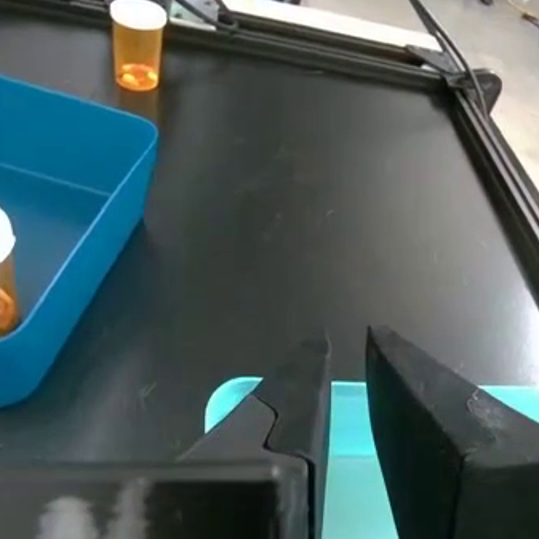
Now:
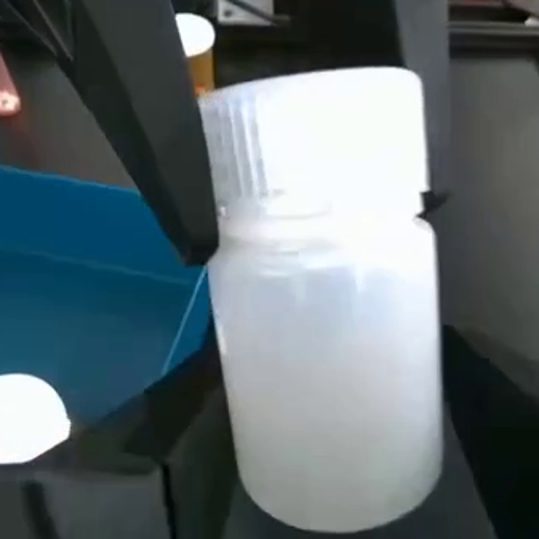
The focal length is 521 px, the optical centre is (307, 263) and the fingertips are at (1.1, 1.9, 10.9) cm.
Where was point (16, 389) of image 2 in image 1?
out of view
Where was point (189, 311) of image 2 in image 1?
[127, 178]
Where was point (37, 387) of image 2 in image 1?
out of view
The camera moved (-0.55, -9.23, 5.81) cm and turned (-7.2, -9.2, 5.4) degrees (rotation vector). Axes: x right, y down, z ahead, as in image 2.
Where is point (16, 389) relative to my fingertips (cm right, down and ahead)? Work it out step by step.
Same point in image 1: out of view, so can't triangulate
Depth ≈ 20.2 cm
Right of the camera = (x - centre x) × depth / focal length = (16 - 307) × 20.2 / 521 = -11.3 cm
Down from the camera = (y - centre y) × depth / focal length = (389 - 263) × 20.2 / 521 = 4.9 cm
From the fingertips = (right, down, depth) - fingertips = (-11.3, 4.9, 20.2) - (1.1, 1.9, 10.9) = (-12.4, 3.0, 9.3) cm
If I closed now, would that point be between the fingertips? no
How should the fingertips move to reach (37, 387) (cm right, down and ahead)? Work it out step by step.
Same point in image 1: out of view, so can't triangulate
Depth ≈ 20.3 cm
Right of the camera = (x - centre x) × depth / focal length = (37 - 307) × 20.3 / 521 = -10.5 cm
Down from the camera = (y - centre y) × depth / focal length = (387 - 263) × 20.3 / 521 = 4.8 cm
From the fingertips = (right, down, depth) - fingertips = (-10.5, 4.8, 20.3) - (1.1, 1.9, 10.9) = (-11.6, 2.9, 9.4) cm
If I closed now, would that point be between the fingertips? no
